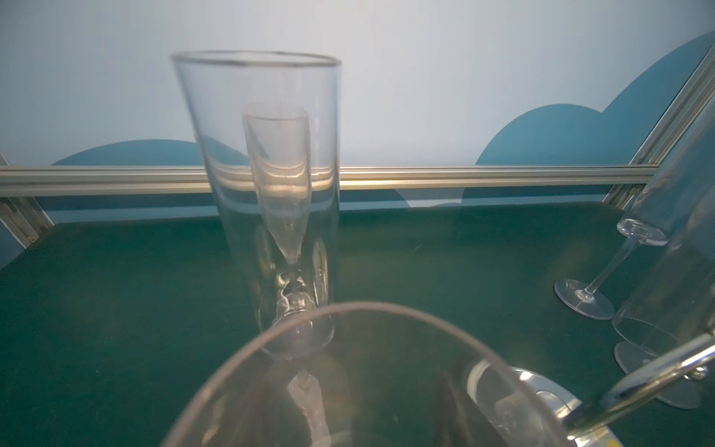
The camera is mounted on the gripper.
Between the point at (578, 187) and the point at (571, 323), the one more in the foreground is the point at (571, 323).
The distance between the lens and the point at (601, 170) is 526 mm.
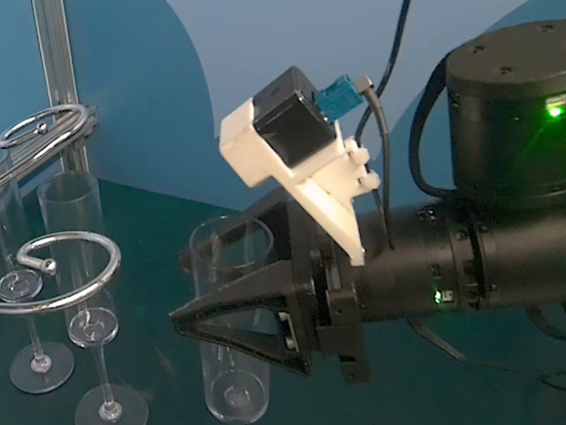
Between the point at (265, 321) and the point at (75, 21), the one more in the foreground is the point at (265, 321).
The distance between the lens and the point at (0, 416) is 515 mm.
